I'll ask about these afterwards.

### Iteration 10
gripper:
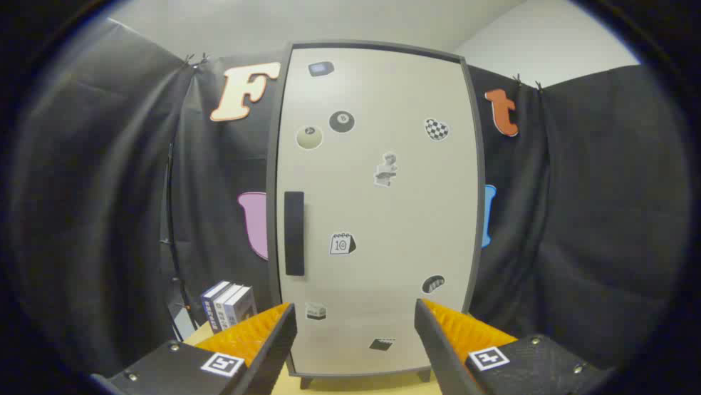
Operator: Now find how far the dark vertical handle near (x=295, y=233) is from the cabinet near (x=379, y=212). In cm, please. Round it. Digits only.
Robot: 14
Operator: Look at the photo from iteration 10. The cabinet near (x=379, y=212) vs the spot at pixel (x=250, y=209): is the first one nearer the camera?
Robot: yep
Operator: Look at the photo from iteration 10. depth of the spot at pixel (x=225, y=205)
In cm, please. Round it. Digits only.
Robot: 79

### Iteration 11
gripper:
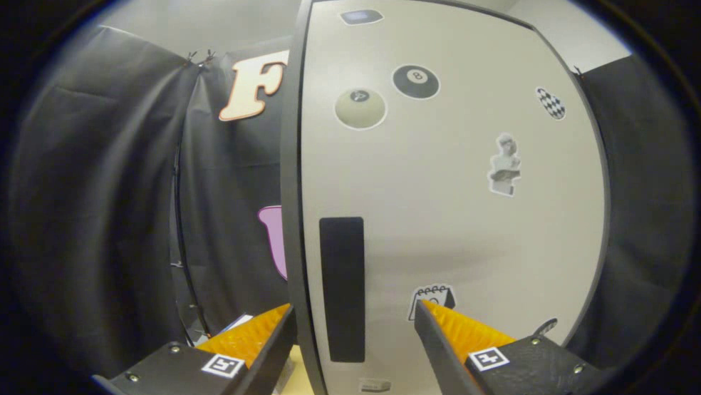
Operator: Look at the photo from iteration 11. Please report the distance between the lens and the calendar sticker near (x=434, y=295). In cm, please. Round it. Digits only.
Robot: 18

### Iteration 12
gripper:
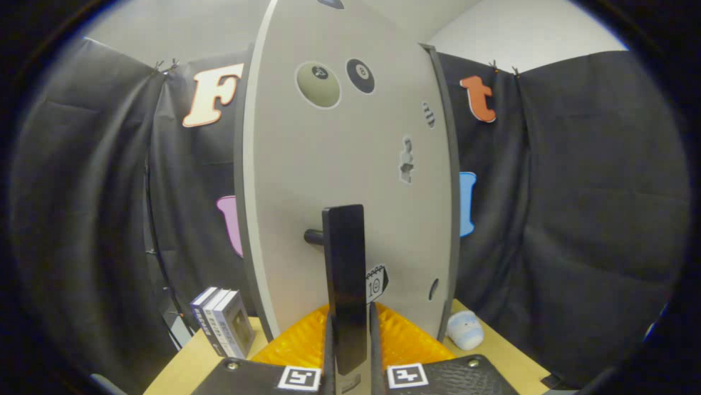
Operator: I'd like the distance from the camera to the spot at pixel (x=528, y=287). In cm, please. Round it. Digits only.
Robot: 87
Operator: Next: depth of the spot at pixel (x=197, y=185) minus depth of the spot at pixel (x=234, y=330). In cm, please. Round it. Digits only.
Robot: 21
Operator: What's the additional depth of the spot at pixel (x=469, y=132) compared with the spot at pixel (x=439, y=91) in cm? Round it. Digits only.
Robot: 48

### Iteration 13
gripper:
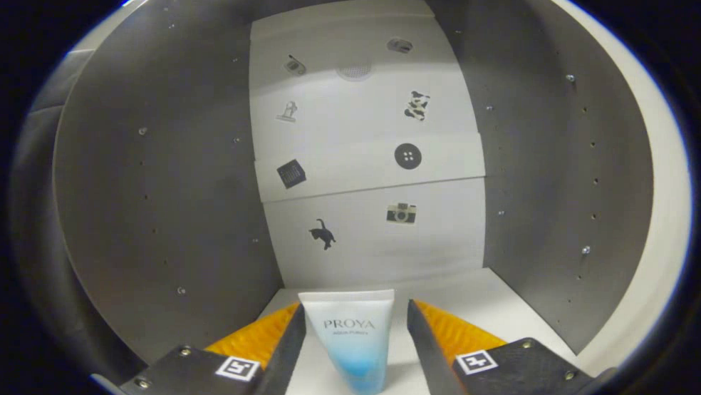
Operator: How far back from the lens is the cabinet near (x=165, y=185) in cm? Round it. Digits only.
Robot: 16

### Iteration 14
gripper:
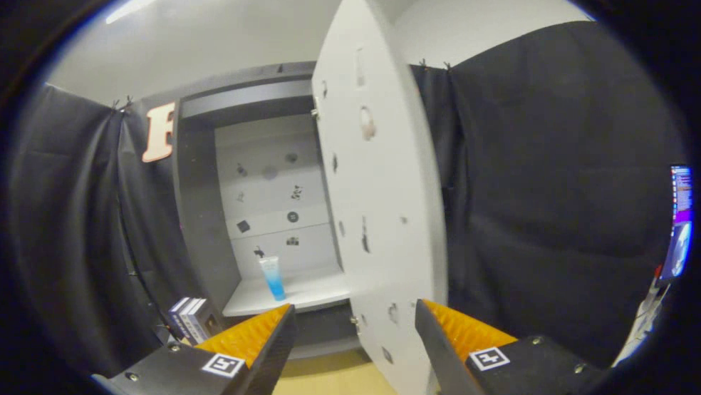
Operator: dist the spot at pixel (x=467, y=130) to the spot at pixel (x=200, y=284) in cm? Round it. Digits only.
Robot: 130

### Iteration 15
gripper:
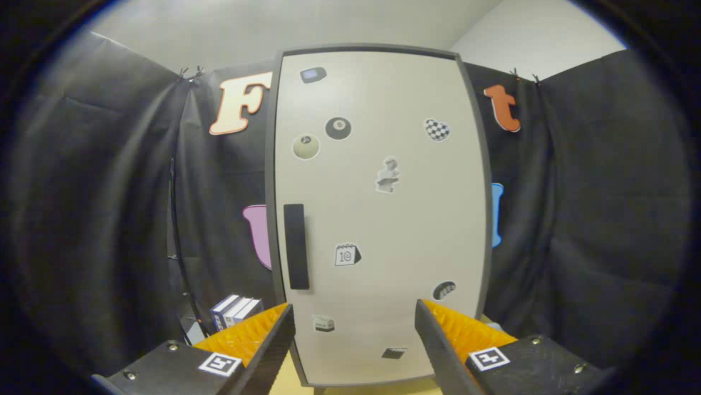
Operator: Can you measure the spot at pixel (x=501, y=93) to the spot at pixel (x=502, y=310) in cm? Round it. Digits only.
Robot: 125
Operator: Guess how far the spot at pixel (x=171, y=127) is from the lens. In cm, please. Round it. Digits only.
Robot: 76
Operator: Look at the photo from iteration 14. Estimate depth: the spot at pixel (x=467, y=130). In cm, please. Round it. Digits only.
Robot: 106
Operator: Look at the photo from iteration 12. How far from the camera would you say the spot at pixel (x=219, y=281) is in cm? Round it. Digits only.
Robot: 76
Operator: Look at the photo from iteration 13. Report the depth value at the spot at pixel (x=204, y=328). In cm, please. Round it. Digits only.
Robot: 16
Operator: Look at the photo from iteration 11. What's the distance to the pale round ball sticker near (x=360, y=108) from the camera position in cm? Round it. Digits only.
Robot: 18
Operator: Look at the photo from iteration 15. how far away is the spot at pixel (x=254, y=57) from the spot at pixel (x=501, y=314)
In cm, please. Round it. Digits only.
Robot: 202
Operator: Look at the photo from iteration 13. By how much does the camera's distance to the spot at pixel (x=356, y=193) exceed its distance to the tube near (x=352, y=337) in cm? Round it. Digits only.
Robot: 22
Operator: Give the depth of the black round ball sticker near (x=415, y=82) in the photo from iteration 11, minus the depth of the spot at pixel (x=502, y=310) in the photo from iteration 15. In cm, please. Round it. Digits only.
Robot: -69
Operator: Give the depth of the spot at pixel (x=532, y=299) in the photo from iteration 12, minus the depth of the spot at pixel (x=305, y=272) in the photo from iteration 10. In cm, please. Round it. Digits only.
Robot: 46
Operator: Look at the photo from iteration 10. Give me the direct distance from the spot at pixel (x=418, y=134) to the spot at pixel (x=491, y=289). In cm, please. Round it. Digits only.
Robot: 97
